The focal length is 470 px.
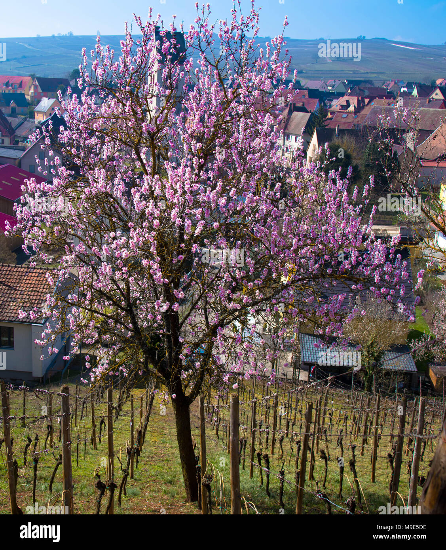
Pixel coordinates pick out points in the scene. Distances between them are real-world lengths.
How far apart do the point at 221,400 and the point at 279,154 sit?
29.7 ft

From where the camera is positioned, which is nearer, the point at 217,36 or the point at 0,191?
the point at 217,36

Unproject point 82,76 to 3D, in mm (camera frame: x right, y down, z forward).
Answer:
(-2581, -3649, 8734)

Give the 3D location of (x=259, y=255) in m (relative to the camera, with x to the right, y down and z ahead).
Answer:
(0.67, -0.36, 8.62)

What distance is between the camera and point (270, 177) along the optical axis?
8.88 metres

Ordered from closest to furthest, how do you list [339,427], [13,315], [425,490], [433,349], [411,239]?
[425,490]
[339,427]
[13,315]
[433,349]
[411,239]

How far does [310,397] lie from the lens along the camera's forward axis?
17219mm

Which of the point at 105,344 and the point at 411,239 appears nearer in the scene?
the point at 105,344

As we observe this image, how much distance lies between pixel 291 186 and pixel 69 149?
13.6 ft

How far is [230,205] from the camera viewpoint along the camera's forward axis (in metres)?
7.33

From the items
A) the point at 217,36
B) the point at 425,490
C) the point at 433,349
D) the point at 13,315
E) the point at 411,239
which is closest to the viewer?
the point at 425,490

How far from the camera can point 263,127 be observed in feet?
28.2

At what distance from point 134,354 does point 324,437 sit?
7.19m

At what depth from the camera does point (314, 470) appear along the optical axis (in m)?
9.52

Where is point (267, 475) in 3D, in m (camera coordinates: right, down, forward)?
(0.72, 3.20, 7.59)

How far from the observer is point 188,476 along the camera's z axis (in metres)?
7.88

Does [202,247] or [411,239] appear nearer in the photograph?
[202,247]

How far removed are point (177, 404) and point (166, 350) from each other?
94cm

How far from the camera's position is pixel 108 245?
24.1ft

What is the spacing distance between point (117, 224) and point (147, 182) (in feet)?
3.71

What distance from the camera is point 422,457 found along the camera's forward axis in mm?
10367

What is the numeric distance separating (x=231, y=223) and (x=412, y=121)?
16.8 metres

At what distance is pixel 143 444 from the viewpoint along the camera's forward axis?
11078mm
